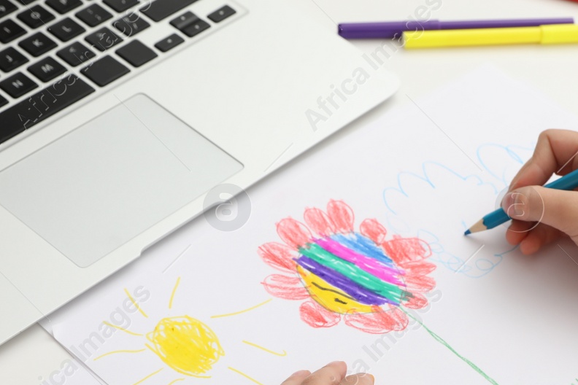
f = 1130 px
> Farther one, the yellow marker at (x=523, y=34) or the keyboard key at (x=9, y=122)?
A. the keyboard key B. the yellow marker
B
> Farther one, the purple marker at (x=429, y=25) or the spot at pixel (x=185, y=194)?
A. the spot at pixel (x=185, y=194) B. the purple marker at (x=429, y=25)
B
> Farther one, the spot at pixel (x=276, y=21) or the spot at pixel (x=398, y=321)?
A. the spot at pixel (x=276, y=21) B. the spot at pixel (x=398, y=321)
A
> Please tell me the depth of the spot at pixel (x=441, y=202) as seen from the camera.
A. 261 cm B. 61 cm C. 127 cm
B
